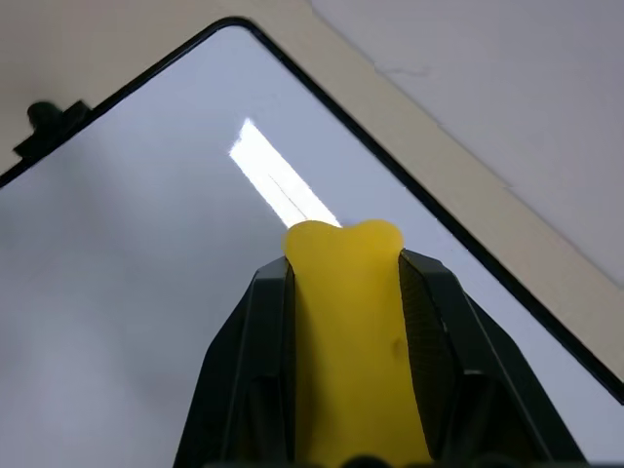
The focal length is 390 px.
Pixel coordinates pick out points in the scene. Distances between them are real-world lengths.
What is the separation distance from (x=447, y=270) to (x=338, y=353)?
0.031 metres

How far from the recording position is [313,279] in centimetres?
9.7

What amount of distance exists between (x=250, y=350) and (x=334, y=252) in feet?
0.139

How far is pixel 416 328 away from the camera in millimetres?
82

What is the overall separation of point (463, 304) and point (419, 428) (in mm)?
31

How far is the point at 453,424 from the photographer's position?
0.066 metres

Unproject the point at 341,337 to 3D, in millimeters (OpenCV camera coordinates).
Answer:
(8, 24, 87)

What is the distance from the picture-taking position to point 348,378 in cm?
8.3

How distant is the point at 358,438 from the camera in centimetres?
8.0

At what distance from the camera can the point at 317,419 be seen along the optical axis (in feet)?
0.277

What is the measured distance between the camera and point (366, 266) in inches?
3.90

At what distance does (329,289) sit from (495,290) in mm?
66

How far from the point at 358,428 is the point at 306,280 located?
0.116 ft

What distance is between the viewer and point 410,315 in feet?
0.287

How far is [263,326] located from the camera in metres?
0.071

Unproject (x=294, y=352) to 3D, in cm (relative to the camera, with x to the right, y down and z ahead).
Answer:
(-0.3, 2.5, 8.2)

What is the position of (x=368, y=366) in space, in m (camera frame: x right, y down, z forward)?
(0.013, 0.029, 0.084)

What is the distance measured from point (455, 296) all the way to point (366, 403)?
0.097 feet
